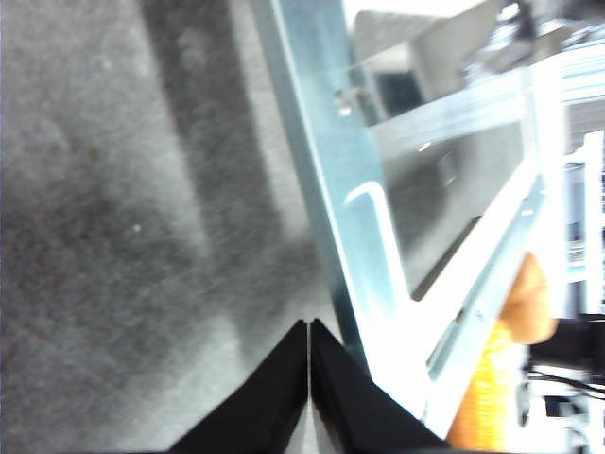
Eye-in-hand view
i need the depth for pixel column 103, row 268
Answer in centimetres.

~10.6 centimetres.

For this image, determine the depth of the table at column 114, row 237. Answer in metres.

~0.108 metres.

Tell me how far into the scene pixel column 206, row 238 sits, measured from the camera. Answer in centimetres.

~13.3 centimetres.

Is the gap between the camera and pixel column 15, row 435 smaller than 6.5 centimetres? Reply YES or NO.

NO.

